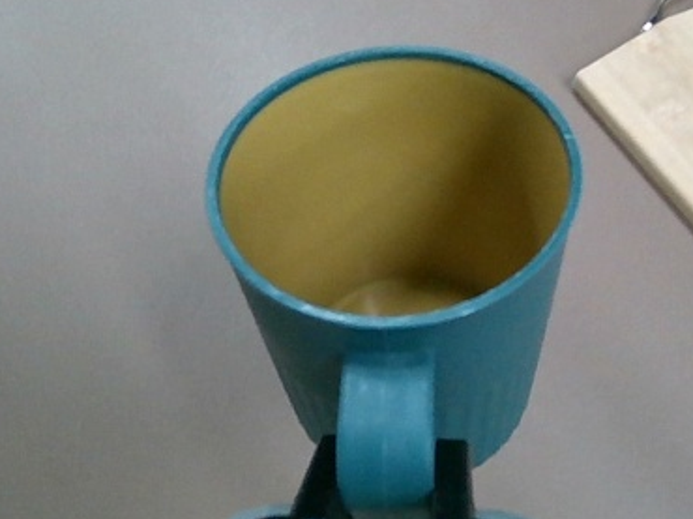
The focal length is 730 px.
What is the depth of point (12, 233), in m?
0.43
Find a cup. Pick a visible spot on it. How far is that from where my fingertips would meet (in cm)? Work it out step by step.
Where the fingertips would meet: at (393, 509), depth ≈ 16.4 cm
Cup: at (392, 188), depth ≈ 20.9 cm
Ahead = object depth - fingertip depth = 20.9 - 16.4 = 4.5 cm
Right of the fingertips ≈ -0.3 cm
Down from the fingertips ≈ -7.6 cm
Straight-line distance = √(ahead² + right² + down²) = √(4.5² + (-0.3)² + (-7.6)²) = 8.8 cm
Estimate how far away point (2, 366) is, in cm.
40.2
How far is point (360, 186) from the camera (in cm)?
20.4
